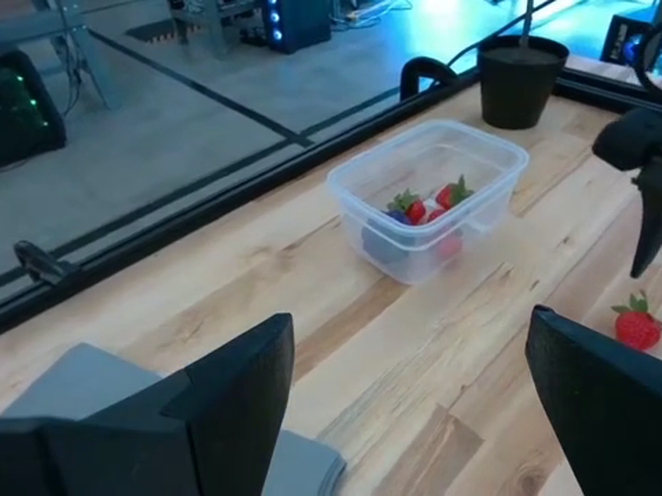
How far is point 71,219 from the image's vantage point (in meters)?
2.041

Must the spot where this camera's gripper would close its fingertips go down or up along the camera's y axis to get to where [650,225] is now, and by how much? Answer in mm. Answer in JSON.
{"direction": "up", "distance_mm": 38}

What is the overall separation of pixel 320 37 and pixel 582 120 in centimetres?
339.8

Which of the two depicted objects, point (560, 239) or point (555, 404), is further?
point (560, 239)

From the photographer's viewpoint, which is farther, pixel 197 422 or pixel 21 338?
pixel 21 338

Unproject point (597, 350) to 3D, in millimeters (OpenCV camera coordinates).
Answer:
(48, 19, 77)

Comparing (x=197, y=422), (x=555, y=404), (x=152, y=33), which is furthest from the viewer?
(x=152, y=33)

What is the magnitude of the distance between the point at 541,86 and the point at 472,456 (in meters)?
0.484

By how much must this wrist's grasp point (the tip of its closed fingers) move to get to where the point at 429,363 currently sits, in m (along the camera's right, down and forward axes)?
(0.060, 0.071, 0.241)

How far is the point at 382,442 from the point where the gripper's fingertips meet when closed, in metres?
0.228

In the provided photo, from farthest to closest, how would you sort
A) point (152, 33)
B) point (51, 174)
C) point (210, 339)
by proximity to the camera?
point (152, 33)
point (51, 174)
point (210, 339)

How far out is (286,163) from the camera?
0.556 meters

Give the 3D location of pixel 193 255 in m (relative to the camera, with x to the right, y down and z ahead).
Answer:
(-0.138, 0.008, 0.466)

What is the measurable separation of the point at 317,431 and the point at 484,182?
29.7 centimetres

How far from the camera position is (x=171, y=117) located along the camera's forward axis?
2.743 meters

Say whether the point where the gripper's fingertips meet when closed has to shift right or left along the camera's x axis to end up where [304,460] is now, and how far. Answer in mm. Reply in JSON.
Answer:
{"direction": "left", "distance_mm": 36}

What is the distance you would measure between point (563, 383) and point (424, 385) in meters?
0.264

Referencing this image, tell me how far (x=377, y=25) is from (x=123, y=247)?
3.974 m

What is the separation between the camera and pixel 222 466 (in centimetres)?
7.0

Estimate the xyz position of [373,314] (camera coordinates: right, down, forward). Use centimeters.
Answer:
(3.7, 5.9, 39.0)

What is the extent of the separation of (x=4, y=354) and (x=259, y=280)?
216mm

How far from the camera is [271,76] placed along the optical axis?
315.5 cm

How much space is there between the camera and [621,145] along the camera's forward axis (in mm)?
318

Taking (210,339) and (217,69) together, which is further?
(217,69)

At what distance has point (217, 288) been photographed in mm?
428

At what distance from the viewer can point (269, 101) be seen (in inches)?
112.12

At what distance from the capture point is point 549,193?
0.498 metres
